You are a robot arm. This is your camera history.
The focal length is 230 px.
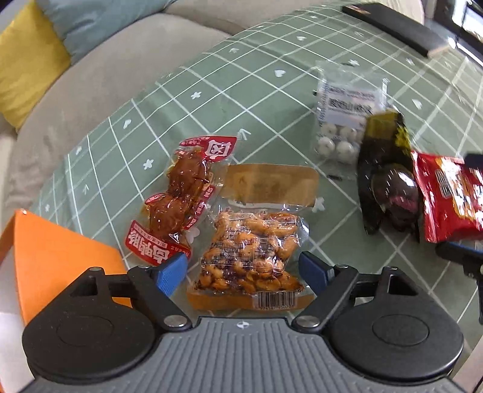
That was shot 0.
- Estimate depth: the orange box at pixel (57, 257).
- About 10.8 cm
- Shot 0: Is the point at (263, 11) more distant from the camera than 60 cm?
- No
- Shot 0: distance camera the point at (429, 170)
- About 13.5 cm
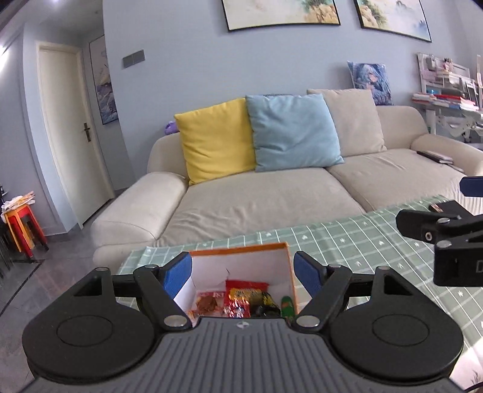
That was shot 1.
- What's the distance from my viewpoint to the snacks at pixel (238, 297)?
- About 39.9 cm
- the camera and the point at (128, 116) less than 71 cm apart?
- No
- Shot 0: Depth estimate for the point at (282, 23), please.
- About 29.9 cm
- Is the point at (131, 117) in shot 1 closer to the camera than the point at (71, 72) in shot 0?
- No
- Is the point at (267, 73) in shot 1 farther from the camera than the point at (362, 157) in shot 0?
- Yes
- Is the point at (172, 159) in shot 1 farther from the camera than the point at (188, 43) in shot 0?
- Yes
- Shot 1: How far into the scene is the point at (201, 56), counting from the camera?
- About 120.5 cm
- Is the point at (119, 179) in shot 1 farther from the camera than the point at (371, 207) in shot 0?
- Yes
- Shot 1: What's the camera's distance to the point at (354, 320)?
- About 5.5 cm
